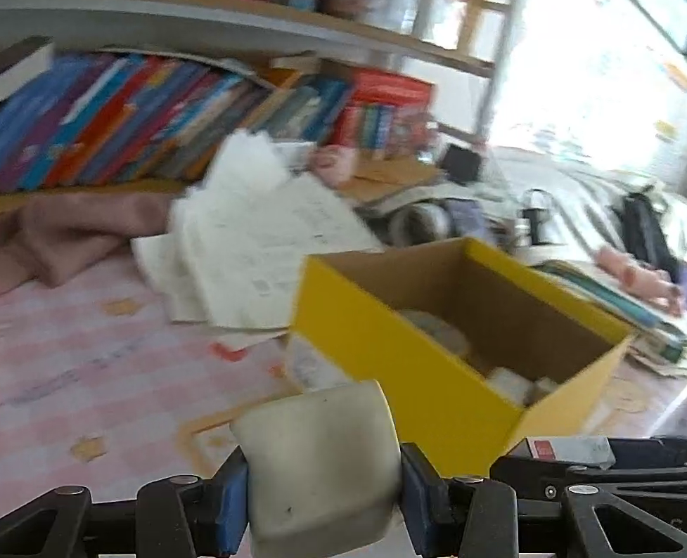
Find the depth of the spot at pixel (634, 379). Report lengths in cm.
Roughly 62.2 cm.
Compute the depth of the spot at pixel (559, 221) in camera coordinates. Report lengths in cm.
Roughly 151.2 cm from the viewpoint.
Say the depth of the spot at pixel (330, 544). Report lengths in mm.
It's roughly 123 mm from the lens.
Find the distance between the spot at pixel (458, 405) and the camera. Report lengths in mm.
Approximately 328 mm.
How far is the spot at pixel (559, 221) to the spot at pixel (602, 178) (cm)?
The distance is about 67.9 cm.
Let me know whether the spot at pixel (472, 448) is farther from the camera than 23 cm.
yes
